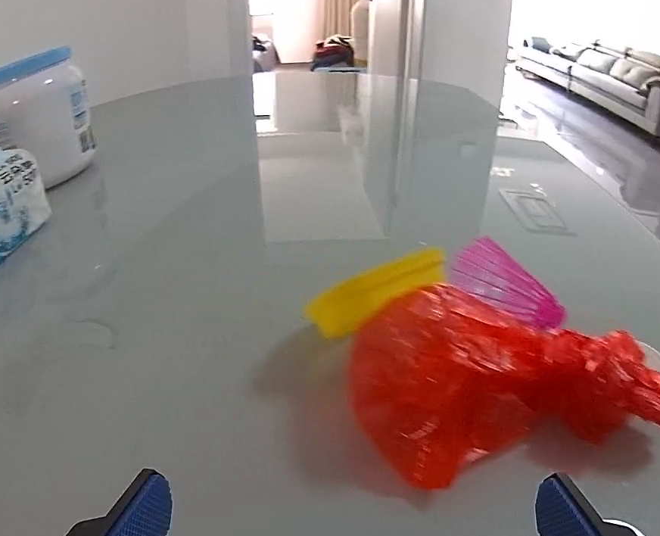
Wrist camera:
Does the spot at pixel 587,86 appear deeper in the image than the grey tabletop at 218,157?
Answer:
Yes.
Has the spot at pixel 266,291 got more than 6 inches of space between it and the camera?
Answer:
Yes.
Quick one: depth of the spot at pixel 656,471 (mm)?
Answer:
172 millimetres.
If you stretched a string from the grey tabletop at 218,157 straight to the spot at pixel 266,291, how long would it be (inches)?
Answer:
10.7 inches.
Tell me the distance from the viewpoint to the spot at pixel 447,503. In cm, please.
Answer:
16.9 centimetres.
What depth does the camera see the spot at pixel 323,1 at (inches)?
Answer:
199.5 inches.
